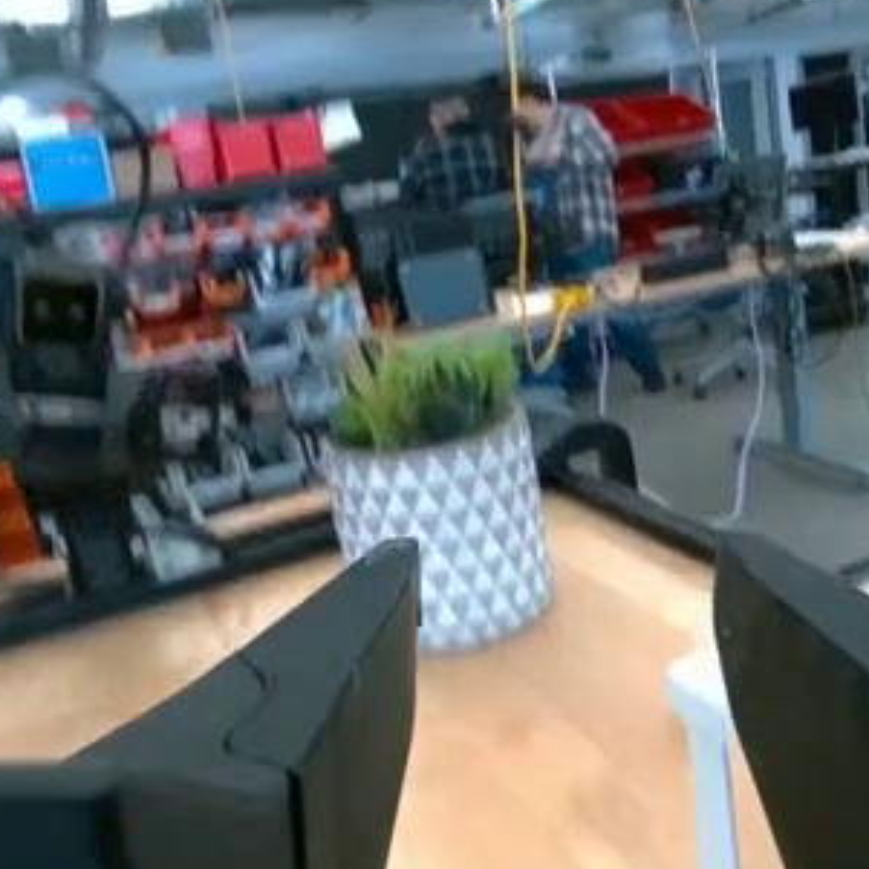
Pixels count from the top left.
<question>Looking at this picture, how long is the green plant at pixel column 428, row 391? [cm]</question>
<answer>10.8 cm</answer>
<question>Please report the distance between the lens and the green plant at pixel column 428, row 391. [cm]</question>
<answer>55.0 cm</answer>
